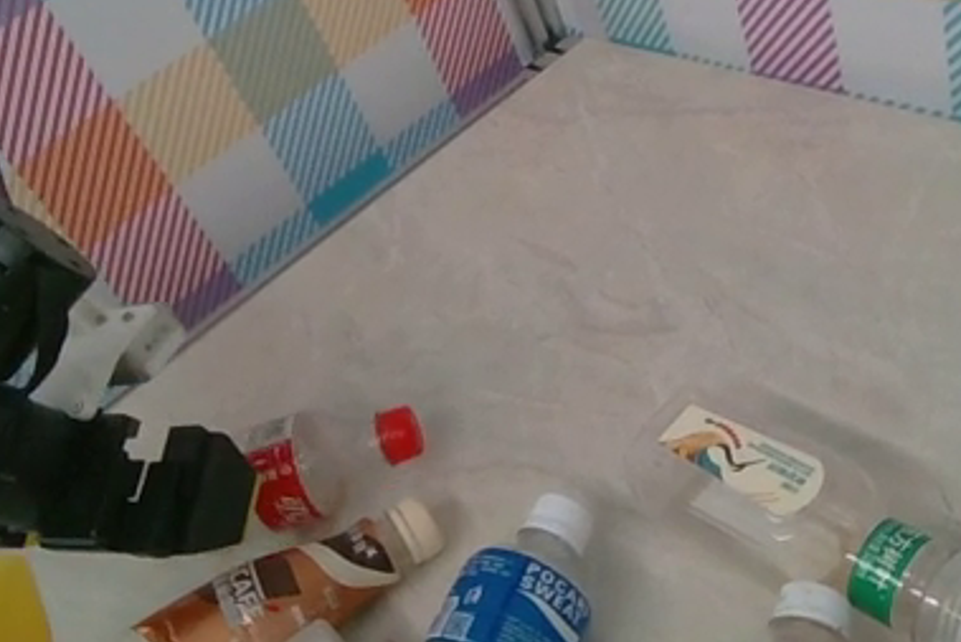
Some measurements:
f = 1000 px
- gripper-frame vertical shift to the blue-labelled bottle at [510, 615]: 0.258m down
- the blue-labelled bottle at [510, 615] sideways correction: 0.007m to the left
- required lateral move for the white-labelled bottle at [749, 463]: Right
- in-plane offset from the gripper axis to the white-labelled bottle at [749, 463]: 0.097m to the right; 0.213m down
